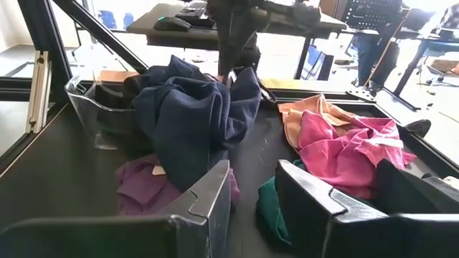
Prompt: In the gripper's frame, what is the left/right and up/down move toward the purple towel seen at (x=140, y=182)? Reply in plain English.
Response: For the TCP to aim directly at the purple towel seen at (x=140, y=182), the required in-plane correction is 5.1 inches left and 4.3 inches down.

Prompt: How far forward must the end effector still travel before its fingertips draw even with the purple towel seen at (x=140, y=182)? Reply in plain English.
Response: For the fingertips to be even with the purple towel seen at (x=140, y=182), the arm must advance 6.0 inches.

